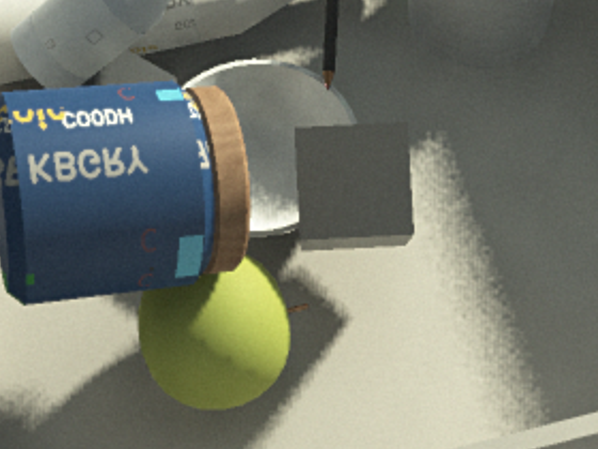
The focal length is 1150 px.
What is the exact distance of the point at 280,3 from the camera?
62.9 centimetres

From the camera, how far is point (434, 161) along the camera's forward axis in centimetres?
61.0

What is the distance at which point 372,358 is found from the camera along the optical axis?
0.558m

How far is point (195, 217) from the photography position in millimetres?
445

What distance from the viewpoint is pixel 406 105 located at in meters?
0.627

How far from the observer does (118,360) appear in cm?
56.0

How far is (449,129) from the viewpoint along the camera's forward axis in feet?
2.032

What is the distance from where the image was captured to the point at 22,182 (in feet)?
1.387
